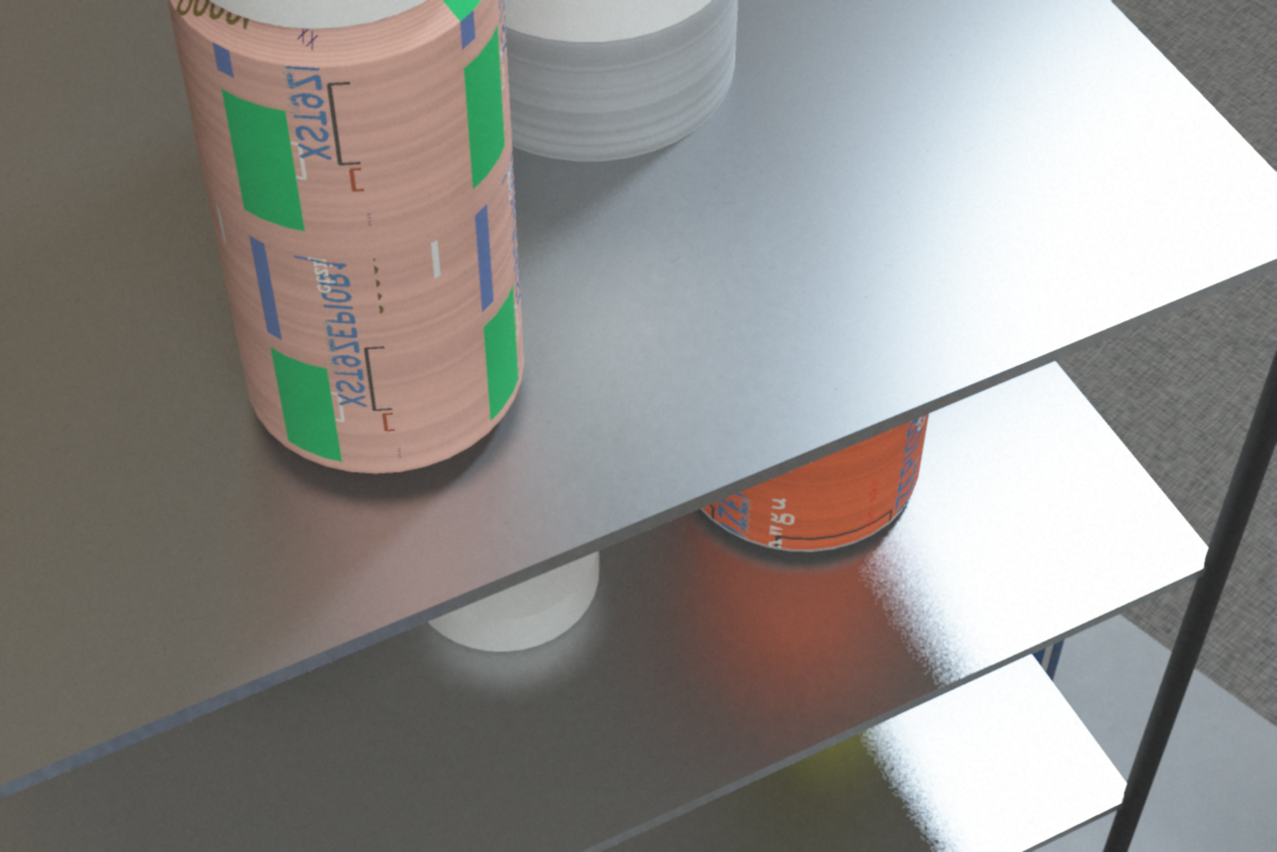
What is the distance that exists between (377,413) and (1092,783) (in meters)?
0.384

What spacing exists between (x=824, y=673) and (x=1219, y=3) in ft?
5.466

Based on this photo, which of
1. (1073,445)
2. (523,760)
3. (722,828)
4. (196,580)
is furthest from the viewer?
(722,828)

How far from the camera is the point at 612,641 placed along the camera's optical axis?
0.649 metres

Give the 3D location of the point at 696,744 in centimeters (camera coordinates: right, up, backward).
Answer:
(1.6, -8.8, -62.9)

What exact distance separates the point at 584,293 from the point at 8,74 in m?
0.170

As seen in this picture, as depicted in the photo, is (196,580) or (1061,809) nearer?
(196,580)

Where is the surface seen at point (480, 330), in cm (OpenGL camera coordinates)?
(-3.4, 2.0, -48.3)

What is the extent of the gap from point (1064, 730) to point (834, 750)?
0.082 meters

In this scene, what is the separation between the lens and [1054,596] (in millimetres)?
660

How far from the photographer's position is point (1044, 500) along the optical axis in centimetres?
68.2

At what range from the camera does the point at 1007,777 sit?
2.565 ft

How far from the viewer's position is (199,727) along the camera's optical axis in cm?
63.1

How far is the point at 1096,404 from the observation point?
1.853 metres

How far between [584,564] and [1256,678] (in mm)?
1156

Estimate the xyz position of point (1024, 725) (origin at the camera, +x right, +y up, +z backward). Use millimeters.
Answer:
(135, -105, -795)

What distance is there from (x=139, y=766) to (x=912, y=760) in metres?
0.284

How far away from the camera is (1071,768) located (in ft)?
2.573

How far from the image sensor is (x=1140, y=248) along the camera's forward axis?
21.85 inches

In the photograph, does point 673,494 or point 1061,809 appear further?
point 1061,809

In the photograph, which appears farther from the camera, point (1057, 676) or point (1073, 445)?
point (1057, 676)

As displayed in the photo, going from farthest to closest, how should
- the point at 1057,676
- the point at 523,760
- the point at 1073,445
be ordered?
1. the point at 1057,676
2. the point at 1073,445
3. the point at 523,760

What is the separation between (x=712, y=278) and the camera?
21.58 inches
